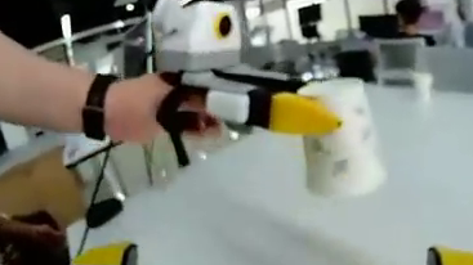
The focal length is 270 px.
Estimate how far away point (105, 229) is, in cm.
43.6
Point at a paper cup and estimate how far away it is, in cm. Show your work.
Position in the image: (344, 166)
Opposite edges: (304, 140), (375, 135)
Span in the image = √((375 - 304)² + (140 - 135)²) = 71 px
Physical span ≈ 5.6 cm
Distance from the camera = focal length × physical span / span in the image = 270 × 5.6 / 71 = 21.3 cm
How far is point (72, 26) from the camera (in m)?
4.28
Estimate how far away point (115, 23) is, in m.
4.81
